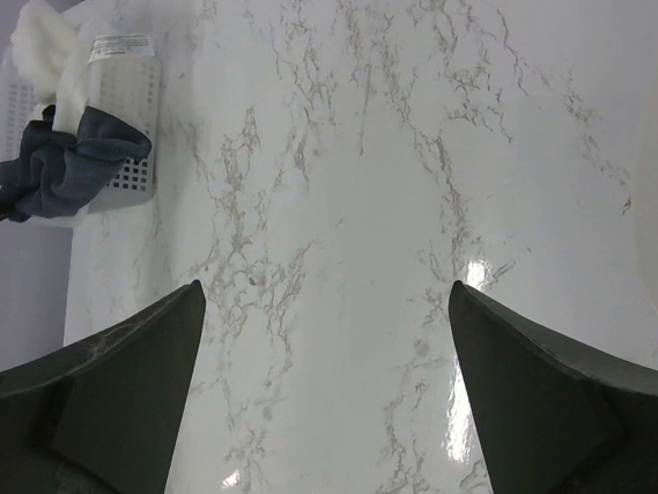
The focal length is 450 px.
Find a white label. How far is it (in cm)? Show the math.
Position in the image: (110, 45)
Edges: (91, 49), (150, 43)
Apparent span = √((150 − 91)² + (49 − 43)²) = 59 px
Real span ≈ 6.3 cm
Depth = focal length × real span / apparent span = 450 × 6.3 / 59 = 48.1 cm
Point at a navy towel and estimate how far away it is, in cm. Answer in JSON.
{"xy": [61, 170], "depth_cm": 50.6}
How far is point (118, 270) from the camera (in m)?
0.663
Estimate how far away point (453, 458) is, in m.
0.333
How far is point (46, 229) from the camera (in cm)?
79.2
